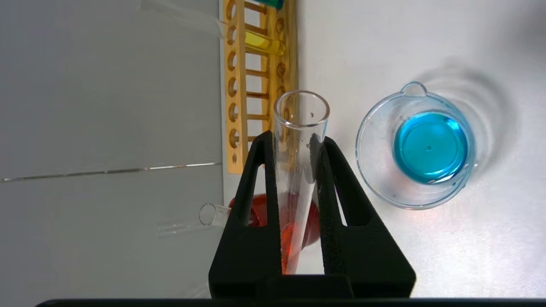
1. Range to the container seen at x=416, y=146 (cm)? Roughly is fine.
24 cm
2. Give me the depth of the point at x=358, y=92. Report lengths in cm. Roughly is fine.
28 cm
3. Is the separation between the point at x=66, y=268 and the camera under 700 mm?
Yes
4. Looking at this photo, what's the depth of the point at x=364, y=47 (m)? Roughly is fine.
0.28 m
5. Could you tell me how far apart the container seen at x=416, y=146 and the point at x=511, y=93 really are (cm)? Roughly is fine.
7 cm
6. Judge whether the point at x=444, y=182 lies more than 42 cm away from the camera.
No
